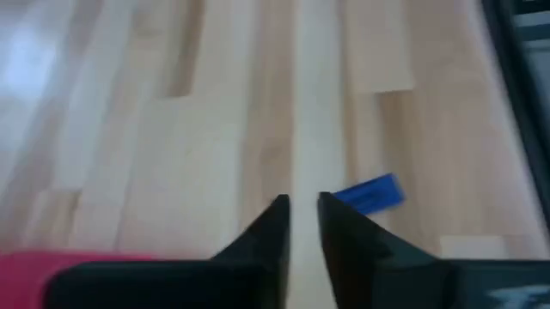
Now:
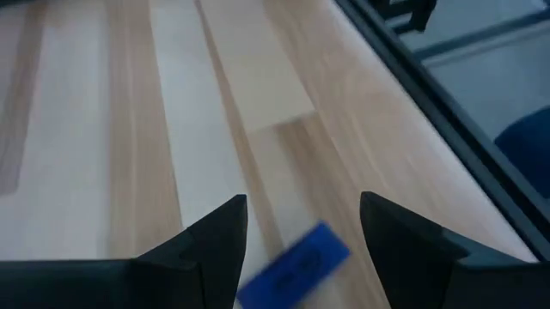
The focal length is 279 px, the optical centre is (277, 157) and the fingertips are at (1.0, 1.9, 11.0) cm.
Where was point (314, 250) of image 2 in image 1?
[378, 189]
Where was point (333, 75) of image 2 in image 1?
[441, 60]
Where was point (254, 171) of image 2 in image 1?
[351, 125]
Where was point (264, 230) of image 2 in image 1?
[347, 167]
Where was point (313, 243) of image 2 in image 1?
[379, 185]
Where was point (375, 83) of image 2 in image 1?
[478, 71]
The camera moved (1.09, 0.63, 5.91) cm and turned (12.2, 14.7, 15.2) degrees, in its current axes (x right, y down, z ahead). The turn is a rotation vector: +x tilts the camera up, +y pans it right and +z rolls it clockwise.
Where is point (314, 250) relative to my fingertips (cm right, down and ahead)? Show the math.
In image 1: (378, 189)
Lens distortion: small
Without the rotation = (378, 189) rotated by (-12.2, -14.7, -15.2) degrees = (318, 229)
Parallax in y = 229 - 250 = -21 px
Pixels from centre = 229 - 157 = 72 px
Depth = (focal length * move down - pixels from centre * move ahead) / parallax = (279 * 0.63 - 72 * 5.91) / (-21) = (175.77 - 425.52) / (-21) = -249.75 / (-21) = 11.9 cm
Right of the camera = (x - centre x) * depth / focal length = (314 - 277) * 11.9 / 279 = 1.6 cm
Down from the camera = (y - centre y) * depth / focal length = (250 - 157) * 11.9 / 279 = 4.0 cm
Offset = (right, down, depth) - fingertips = (1.6, 4.0, 11.9) - (1.0, 1.9, 11.0) = (0.6, 2.1, 0.9) cm
Between the fingers? no
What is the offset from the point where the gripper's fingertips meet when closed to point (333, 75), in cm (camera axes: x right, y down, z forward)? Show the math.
In image 1: (441, 60)
Lens distortion: small
Without the rotation = (441, 60) rotated by (-12.2, -14.7, -15.2) degrees = (332, 104)
Parallax in y = 104 - 75 = 29 px
Pixels from centre = 104 - 157 = -53 px
Depth = (focal length * move down - pixels from centre * move ahead) / parallax = (279 * 0.63 - (-53) * 5.91) / 29 = (175.77 - (-313.23)) / 29 = 489 / 29 = 16.9 cm
Right of the camera = (x - centre x) * depth / focal length = (333 - 277) * 16.9 / 279 = 3.4 cm
Down from the camera = (y - centre y) * depth / focal length = (75 - 157) * 16.9 / 279 = -5.0 cm
Offset = (right, down, depth) - fingertips = (3.4, -5.0, 16.9) - (1.0, 1.9, 11.0) = (2.4, -6.9, 5.9) cm
Between the fingers? no
